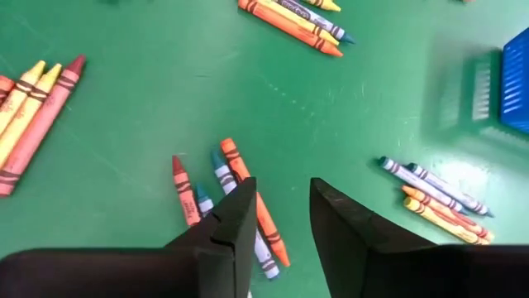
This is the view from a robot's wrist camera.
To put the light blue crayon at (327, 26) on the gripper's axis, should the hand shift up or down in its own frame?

It's up in the gripper's frame.

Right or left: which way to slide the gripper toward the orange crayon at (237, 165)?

Hmm, left.

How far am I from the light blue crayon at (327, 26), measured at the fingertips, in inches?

My estimate: 6.5 inches.

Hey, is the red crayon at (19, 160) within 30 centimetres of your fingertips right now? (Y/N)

Y

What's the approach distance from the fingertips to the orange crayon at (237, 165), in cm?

It's 6.6 centimetres.

